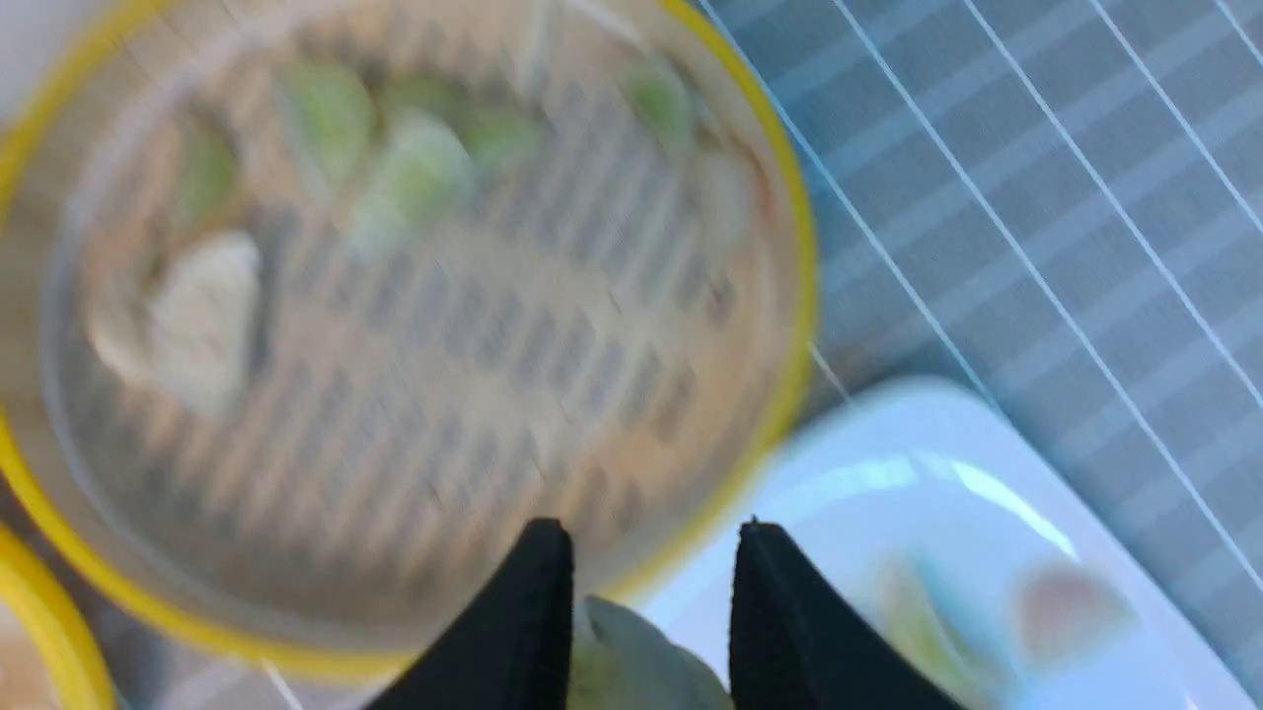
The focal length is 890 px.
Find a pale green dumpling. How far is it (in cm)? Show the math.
Position in the image: (327, 102)
Edge pixels: (315, 61), (347, 180)
Size in the image = √((347 - 315)² + (180 - 61)²) = 123 px
True size ≈ 4.0 cm
Depth = focal length · true size / size in the image = 890 · 4.0 / 123 = 28.9 cm
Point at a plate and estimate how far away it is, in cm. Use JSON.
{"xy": [910, 476], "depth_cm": 34.3}
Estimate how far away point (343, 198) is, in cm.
29.9
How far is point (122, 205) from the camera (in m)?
0.284
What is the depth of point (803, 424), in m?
0.342
